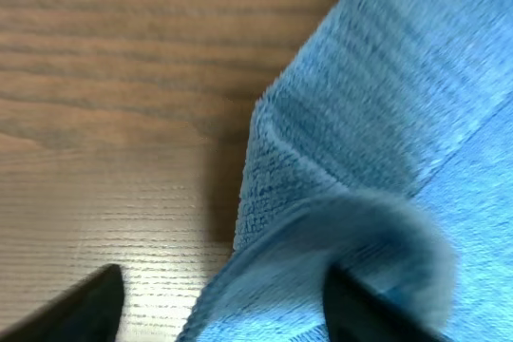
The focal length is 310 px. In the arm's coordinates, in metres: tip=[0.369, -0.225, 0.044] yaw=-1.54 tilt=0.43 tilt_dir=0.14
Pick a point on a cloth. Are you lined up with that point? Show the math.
Cloth: pixel (386, 115)
Where the gripper would land: (225, 237)
Gap right in the picture ≈ 0.070 m
Gap up in the picture ≈ 0.058 m
Picture right, in the arm's axes = (cos(yaw), sin(yaw)) = (cos(-1.54), sin(-1.54)) = (0.031, -1.000)
Picture up, in the arm's axes = (-sin(yaw), cos(yaw)) = (1.000, 0.031)
Move = gap right · picture right + gap up · picture up = 0.070 · (0.031, -1.000) + 0.058 · (1.000, 0.031) = (0.060, -0.068) m
New position = tip + move = (0.369, -0.225) + (0.060, -0.068) = (0.429, -0.293) m
Distance to move = √(0.060² + (-0.068)²) = 0.091 m
Lined up (within 0.02 m)? 0.091 ≥ 0.02, so no
